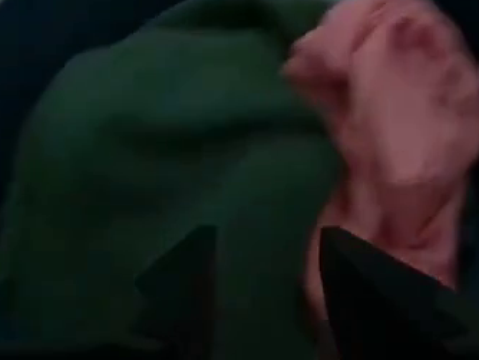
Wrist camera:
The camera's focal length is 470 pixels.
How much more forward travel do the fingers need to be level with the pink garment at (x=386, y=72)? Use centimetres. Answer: Approx. 16.9 cm.
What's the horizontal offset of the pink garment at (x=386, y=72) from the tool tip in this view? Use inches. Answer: From here, 3.1 in to the right.
